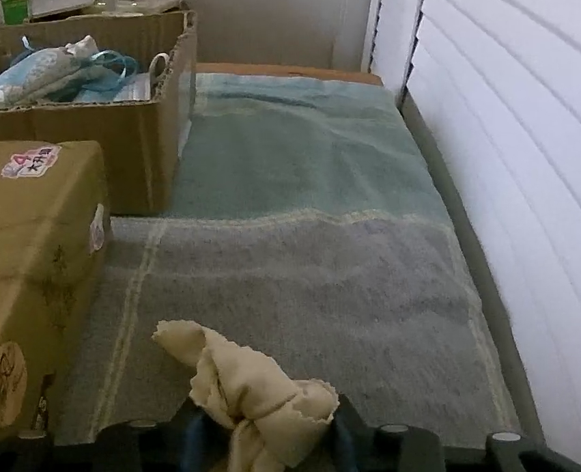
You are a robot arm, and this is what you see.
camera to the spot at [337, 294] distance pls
about 8.2 inches
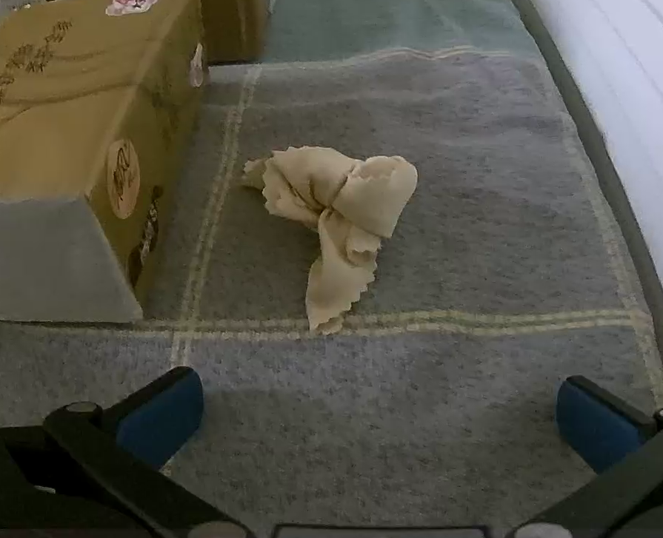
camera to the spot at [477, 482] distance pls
about 5.3 inches
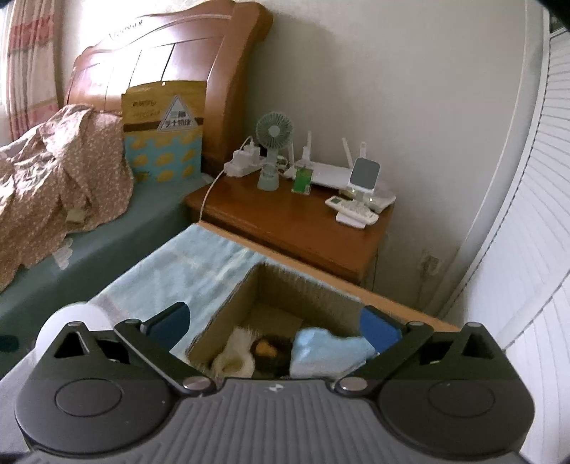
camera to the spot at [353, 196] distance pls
about 27.2 inches
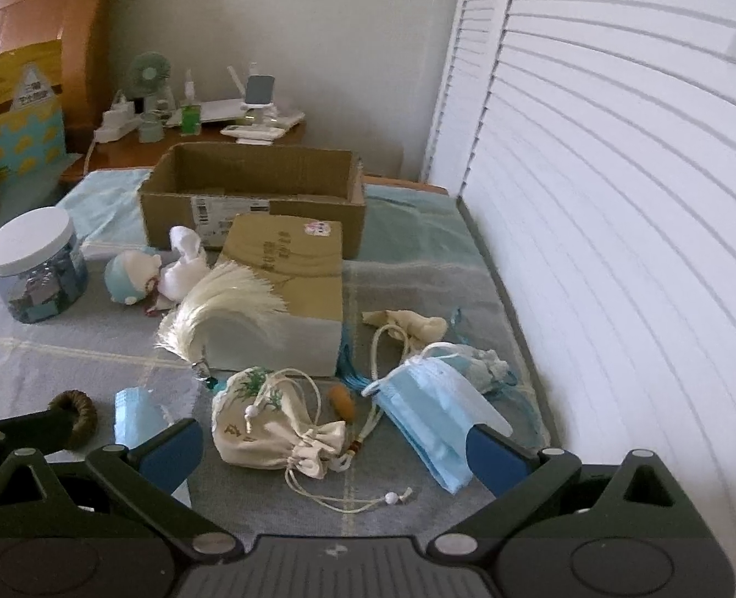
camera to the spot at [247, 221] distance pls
about 13.3 inches
